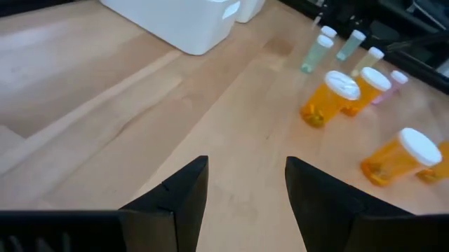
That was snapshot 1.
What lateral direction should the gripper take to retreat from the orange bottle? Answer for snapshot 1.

left

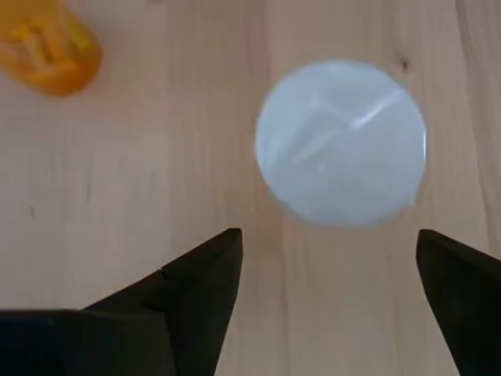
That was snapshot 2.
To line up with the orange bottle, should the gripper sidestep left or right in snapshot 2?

left

